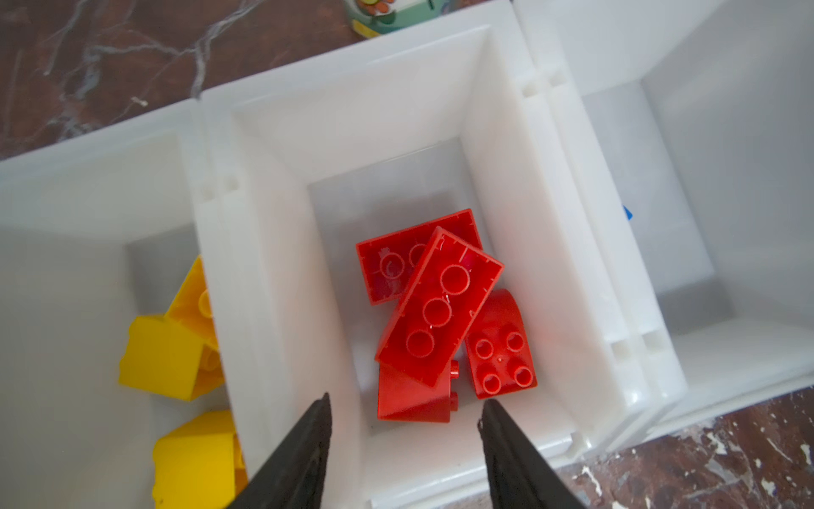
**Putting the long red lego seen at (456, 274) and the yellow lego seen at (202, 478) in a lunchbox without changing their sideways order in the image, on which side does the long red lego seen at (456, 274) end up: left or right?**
Right.

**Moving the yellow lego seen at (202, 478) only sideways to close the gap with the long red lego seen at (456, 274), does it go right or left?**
Right.

